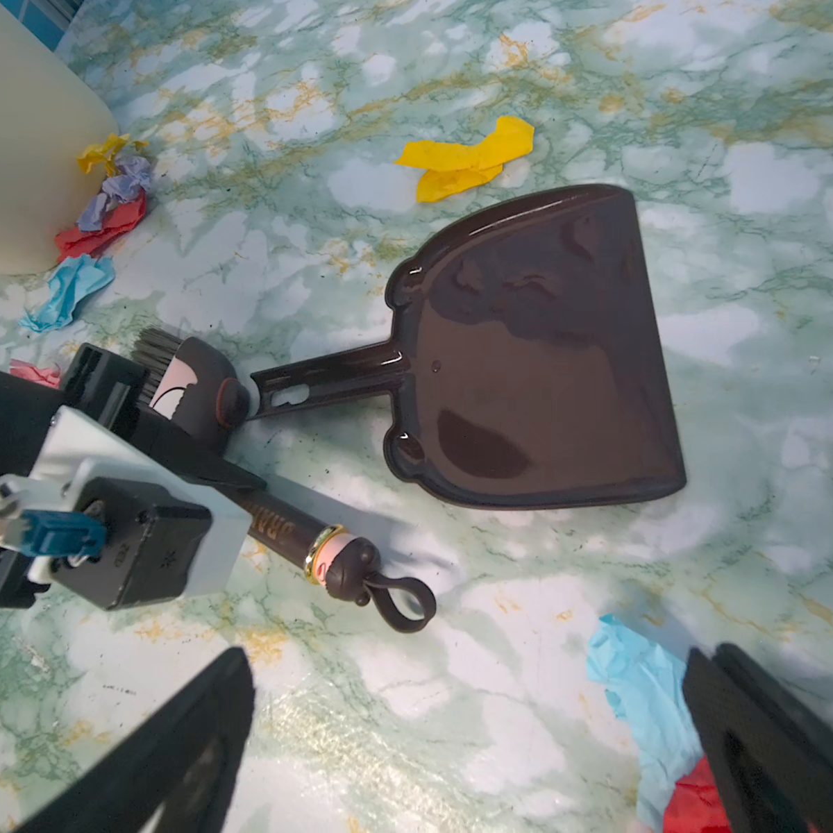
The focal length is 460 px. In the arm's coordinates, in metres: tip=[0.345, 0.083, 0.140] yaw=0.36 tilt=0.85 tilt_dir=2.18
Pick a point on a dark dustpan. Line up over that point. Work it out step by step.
Dark dustpan: pixel (520, 374)
Going straight down, the gripper lands at: (551, 619)
Gap right in the image ≈ -0.008 m
Gap up in the image ≈ 0.114 m
Image right, in the arm's axes = (cos(yaw), sin(yaw)) = (cos(0.36), sin(0.36)) = (0.936, 0.352)
Image up, in the arm's axes = (-sin(yaw), cos(yaw)) = (-0.352, 0.936)
Move = gap right * image right + gap up * image up = -0.008 * (0.936, 0.352) + 0.114 * (-0.352, 0.936) = (-0.048, 0.104) m
New position = tip + move = (0.345, 0.083) + (-0.048, 0.104) = (0.297, 0.187) m
Distance to move = sqrt((-0.048)^2 + 0.104^2) = 0.115 m
Lined up before the move (within 0.02 m)? 0.115 >= 0.02, so no
